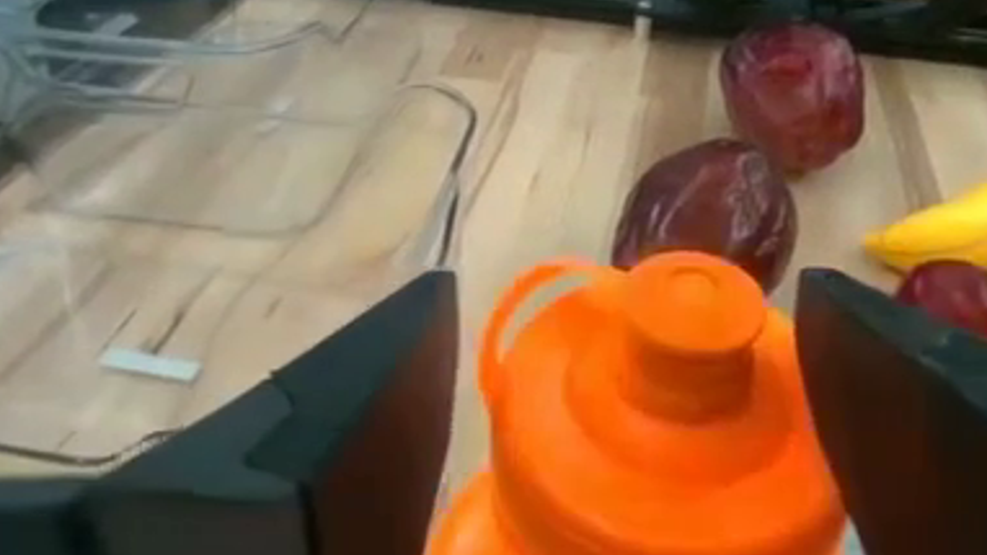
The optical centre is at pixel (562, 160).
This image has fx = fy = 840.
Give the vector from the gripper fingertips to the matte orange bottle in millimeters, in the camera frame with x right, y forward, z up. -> (0, -17, -20)
